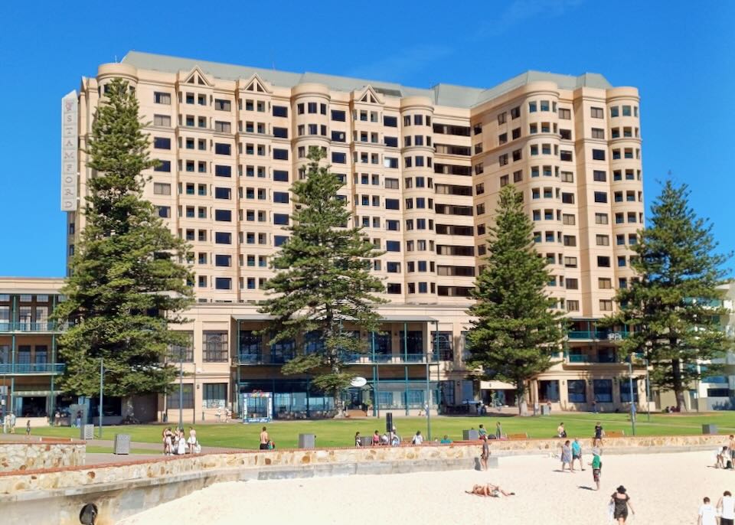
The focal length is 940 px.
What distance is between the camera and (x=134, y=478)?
3472cm

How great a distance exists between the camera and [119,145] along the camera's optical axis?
241ft

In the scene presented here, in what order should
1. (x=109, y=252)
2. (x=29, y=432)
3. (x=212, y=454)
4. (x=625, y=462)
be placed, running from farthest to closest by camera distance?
1. (x=109, y=252)
2. (x=29, y=432)
3. (x=625, y=462)
4. (x=212, y=454)

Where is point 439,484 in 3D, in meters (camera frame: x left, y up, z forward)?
(-3.15, -9.79, 41.31)

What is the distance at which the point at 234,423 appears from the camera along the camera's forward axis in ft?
237

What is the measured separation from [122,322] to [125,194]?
11.1 meters

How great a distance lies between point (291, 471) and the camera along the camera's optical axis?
138ft

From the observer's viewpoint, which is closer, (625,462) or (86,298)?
(625,462)

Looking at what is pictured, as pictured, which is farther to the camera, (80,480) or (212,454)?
(212,454)

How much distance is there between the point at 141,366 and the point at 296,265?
599 inches

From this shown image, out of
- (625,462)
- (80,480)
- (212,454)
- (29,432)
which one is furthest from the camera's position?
(29,432)

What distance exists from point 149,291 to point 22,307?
42.9 ft

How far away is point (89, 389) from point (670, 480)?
4125 cm

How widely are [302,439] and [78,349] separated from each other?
2943cm

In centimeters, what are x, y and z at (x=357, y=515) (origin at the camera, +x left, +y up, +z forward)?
(36, -949, 3519)

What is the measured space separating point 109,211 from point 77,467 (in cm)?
4326

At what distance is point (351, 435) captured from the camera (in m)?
58.5

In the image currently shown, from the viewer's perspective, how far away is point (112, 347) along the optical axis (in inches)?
2785

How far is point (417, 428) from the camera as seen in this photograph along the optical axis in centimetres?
6438

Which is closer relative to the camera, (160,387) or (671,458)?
(671,458)

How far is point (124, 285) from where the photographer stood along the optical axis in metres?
69.1

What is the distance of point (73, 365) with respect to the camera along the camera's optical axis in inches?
2677

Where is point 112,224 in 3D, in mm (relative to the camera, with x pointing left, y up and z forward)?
(19568, 2913, 72125)
